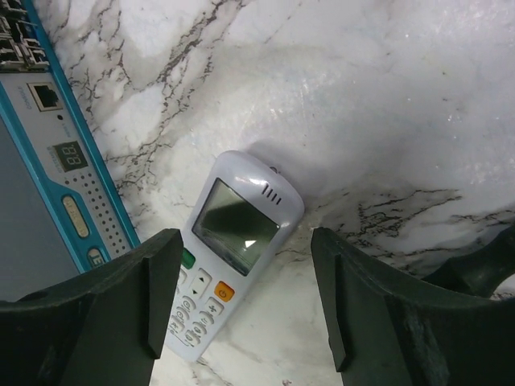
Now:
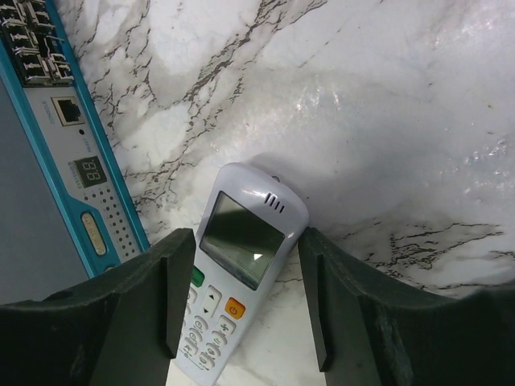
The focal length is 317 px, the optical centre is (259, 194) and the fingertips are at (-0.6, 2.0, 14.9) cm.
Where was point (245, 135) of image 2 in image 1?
[216, 113]
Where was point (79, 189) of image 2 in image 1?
[59, 173]
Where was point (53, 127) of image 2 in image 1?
[30, 112]
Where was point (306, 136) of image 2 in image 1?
[275, 111]
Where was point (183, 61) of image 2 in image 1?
[155, 42]
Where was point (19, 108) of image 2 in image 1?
out of view
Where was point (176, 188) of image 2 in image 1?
[155, 169]
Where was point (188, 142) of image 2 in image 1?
[164, 123]
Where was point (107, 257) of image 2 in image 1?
[90, 239]
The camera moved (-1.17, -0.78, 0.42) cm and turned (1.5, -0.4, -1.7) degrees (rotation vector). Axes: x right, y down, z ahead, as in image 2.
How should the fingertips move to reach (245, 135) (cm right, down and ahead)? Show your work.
Same point in image 1: (216, 113)
Lens distortion: small
Corrected for the turn = (216, 113) rotated by (-1.5, 0.4, 1.7) degrees = (221, 121)
Shift in x = 221 - 245 = -24 px
Pixels from centre = 221 - 259 = -38 px
Depth = (focal length * move right - pixels from centre * move ahead) / shift = (317 * (-1.17) - (-38) * 0.42) / (-24) = (-370.89 - (-15.96)) / (-24) = -354.93 / (-24) = 14.8 cm
Right of the camera = (x - centre x) * depth / focal length = (245 - 259) * 14.8 / 317 = -0.7 cm
Down from the camera = (y - centre y) * depth / focal length = (135 - 194) * 14.8 / 317 = -2.8 cm
From the fingertips = (right, down, depth) - fingertips = (-0.7, -2.8, 14.8) - (-0.6, 2.0, 14.9) = (-0.1, -4.8, -0.1) cm
Is that point where the fingertips would close? no
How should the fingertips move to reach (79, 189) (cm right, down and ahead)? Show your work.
Same point in image 1: (59, 173)
Lens distortion: small
Corrected for the turn = (59, 173) rotated by (-1.5, 0.4, 1.7) degrees = (63, 176)
Shift in x = 63 - 79 = -16 px
Pixels from centre = 63 - 259 = -196 px
Depth = (focal length * move right - pixels from centre * move ahead) / shift = (317 * (-1.17) - (-196) * 0.42) / (-16) = (-370.89 - (-82.32)) / (-16) = -288.57 / (-16) = 18.0 cm
Right of the camera = (x - centre x) * depth / focal length = (79 - 259) * 18.0 / 317 = -10.2 cm
Down from the camera = (y - centre y) * depth / focal length = (189 - 194) * 18.0 / 317 = -0.3 cm
From the fingertips = (right, down, depth) - fingertips = (-10.2, -0.3, 18.0) - (-0.6, 2.0, 14.9) = (-9.6, -2.3, 3.1) cm
Is that point where the fingertips would close? no
